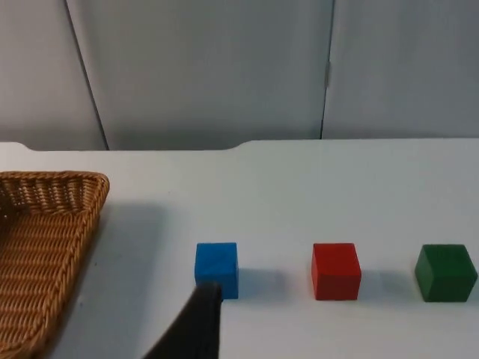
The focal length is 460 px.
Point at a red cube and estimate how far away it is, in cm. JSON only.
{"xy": [335, 270], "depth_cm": 49.9}
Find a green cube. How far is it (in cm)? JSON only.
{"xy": [446, 271], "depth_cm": 49.5}
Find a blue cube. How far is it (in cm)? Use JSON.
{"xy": [215, 268], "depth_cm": 50.6}
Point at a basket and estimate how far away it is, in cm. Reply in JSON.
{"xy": [52, 177], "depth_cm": 61.3}
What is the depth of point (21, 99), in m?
0.79
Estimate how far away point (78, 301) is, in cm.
53.6
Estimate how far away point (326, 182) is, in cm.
69.2
